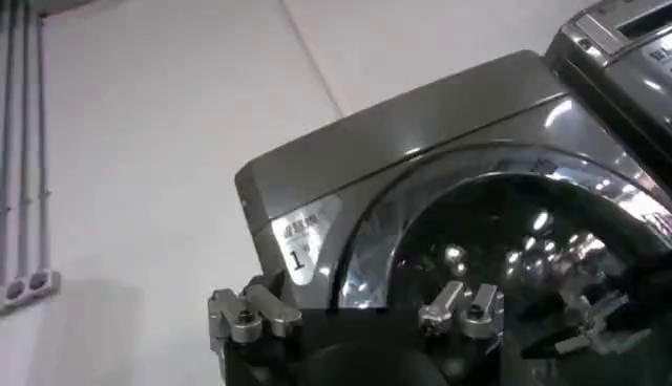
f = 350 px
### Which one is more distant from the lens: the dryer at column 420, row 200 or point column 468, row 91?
point column 468, row 91

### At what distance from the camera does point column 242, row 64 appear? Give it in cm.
179.7

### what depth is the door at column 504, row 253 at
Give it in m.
0.570

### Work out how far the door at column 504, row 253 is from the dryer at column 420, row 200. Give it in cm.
17.3

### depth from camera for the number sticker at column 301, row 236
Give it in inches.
22.6

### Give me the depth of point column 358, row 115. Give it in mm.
674

